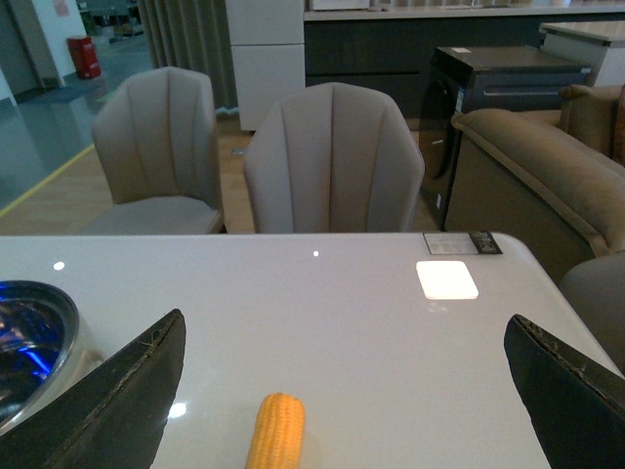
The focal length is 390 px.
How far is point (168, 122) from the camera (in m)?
1.348
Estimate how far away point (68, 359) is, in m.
0.356
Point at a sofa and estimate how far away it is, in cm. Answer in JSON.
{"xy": [532, 176], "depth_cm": 122.0}
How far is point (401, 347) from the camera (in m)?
0.546
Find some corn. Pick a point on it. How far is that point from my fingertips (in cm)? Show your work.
Where the fingertips would meet: pixel (343, 326), depth ≈ 10.0 cm
Corn: pixel (275, 430), depth ≈ 37.8 cm
Forward = object depth - fingertip depth = 37.8 - 10.0 = 27.8 cm
Right of the fingertips ≈ -4.4 cm
Down from the fingertips ≈ 16.4 cm
Total distance = √(forward² + right² + down²) = √(27.8² + (-4.4)² + 16.4²) = 32.6 cm
